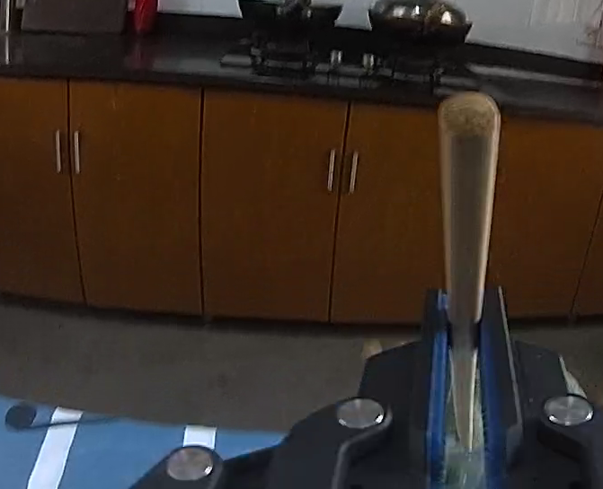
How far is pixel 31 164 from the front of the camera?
1470 millimetres

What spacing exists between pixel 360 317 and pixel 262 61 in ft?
2.684

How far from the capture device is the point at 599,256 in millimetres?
1619

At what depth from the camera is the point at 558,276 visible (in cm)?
165.1

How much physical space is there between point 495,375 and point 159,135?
4.732 feet

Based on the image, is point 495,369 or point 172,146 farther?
point 172,146

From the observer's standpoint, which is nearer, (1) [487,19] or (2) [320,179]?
(2) [320,179]

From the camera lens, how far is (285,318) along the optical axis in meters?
1.704

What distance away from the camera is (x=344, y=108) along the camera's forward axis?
1.407 m

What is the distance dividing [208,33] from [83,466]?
168.2 centimetres

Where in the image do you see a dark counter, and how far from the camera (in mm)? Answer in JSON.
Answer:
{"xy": [177, 57], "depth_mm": 1519}

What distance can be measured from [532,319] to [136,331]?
4.361 ft

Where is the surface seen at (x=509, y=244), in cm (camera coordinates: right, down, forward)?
(62.6, 0.6, 159.4)

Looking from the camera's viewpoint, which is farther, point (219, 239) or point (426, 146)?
point (219, 239)

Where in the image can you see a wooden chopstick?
(466, 204)

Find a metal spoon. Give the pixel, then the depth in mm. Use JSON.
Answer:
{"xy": [20, 415], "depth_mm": 482}

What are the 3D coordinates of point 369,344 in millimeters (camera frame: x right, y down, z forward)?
(205, 313, 1713)

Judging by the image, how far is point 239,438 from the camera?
49.9cm

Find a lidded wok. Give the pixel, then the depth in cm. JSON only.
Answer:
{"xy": [421, 12], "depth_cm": 148.0}

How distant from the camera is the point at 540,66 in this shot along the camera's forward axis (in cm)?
189.1

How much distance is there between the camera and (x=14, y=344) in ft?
5.025
